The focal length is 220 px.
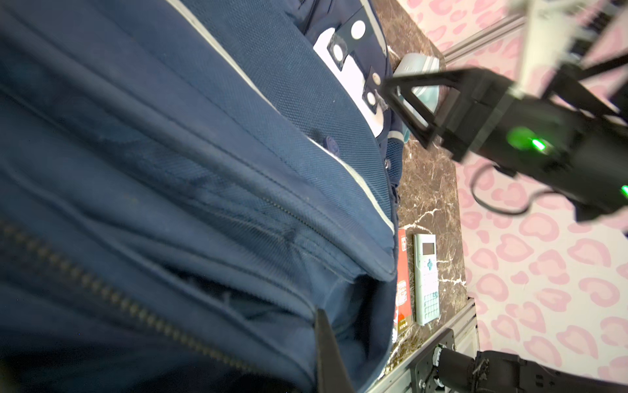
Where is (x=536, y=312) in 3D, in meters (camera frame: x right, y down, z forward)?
(0.612, 0.287, 0.581)

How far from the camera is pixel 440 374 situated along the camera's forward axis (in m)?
0.428

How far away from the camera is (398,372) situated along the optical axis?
0.378m

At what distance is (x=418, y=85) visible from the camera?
0.687 feet

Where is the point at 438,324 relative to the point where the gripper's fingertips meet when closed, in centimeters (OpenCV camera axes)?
(30.3, 22.1, 40.4)

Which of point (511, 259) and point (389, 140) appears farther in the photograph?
point (511, 259)

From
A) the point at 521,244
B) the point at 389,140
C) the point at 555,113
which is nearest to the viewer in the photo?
the point at 555,113

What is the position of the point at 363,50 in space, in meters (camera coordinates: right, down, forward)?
(0.068, -0.160, 0.258)

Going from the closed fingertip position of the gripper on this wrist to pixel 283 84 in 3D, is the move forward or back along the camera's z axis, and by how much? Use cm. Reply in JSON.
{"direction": "forward", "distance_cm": 3.9}

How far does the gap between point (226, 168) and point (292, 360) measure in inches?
2.24

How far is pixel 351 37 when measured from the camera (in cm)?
24.2

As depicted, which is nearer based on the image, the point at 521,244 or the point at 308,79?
the point at 308,79

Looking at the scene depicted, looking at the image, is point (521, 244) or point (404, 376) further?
point (521, 244)

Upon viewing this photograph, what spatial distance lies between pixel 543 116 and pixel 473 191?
0.626 metres

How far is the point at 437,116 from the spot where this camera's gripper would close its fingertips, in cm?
19.8

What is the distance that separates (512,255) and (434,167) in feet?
1.114

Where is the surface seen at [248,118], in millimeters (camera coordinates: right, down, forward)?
(-21, -27, 82)

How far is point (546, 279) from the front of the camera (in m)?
0.570

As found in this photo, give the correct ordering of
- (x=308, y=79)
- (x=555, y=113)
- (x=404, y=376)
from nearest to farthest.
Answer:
(x=308, y=79) < (x=555, y=113) < (x=404, y=376)

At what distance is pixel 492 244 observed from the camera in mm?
653

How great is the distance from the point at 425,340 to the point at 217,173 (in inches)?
21.61

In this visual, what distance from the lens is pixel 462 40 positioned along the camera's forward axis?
687 millimetres

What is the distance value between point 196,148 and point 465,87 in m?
0.206

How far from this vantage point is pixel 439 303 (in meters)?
0.471

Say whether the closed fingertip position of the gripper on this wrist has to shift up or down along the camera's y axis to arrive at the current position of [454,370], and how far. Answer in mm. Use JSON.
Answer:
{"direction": "down", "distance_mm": 254}

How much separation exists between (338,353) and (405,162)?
45.8 cm

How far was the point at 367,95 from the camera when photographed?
0.253 m
